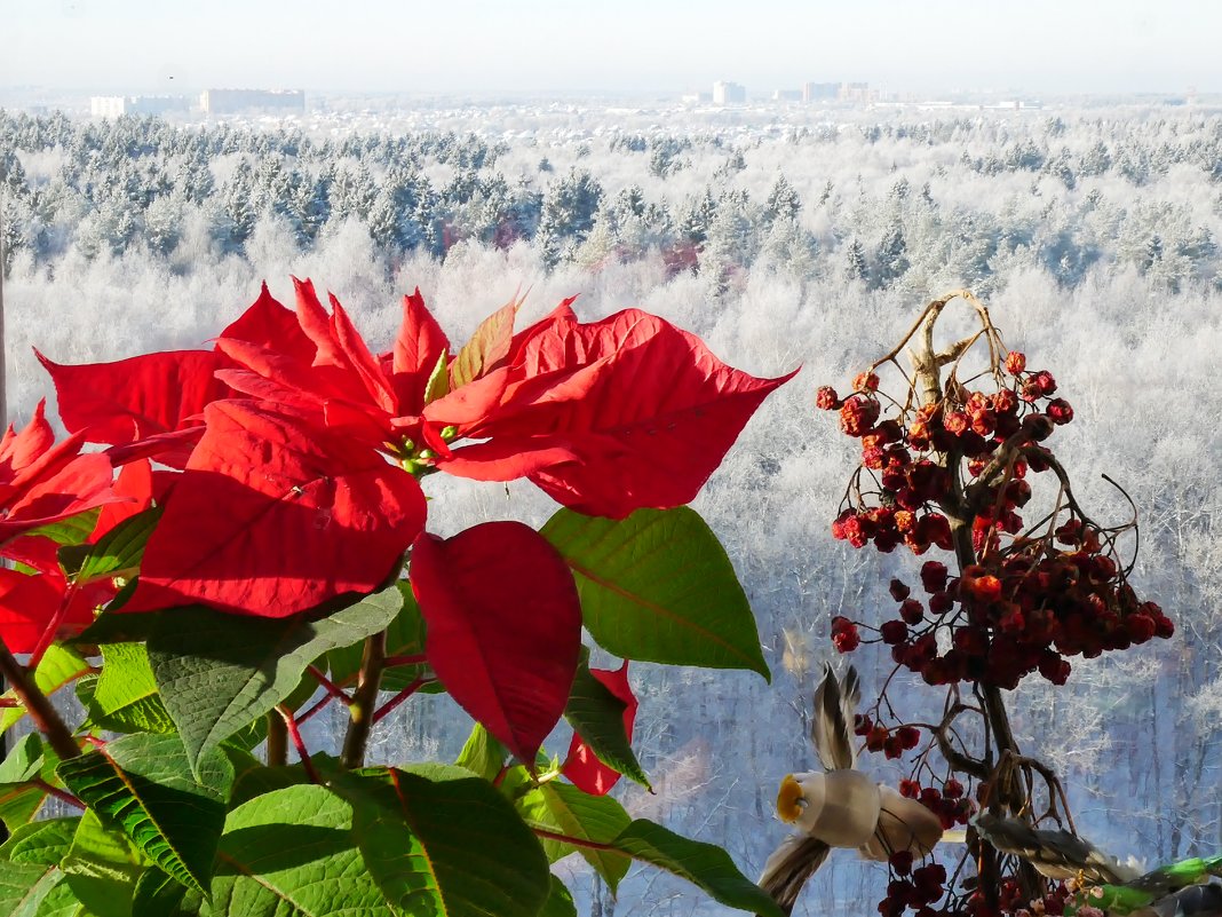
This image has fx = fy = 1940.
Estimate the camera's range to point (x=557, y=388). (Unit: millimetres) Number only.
594

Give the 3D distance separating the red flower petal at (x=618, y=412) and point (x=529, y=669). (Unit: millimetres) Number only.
93

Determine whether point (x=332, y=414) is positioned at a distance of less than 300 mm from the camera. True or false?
false

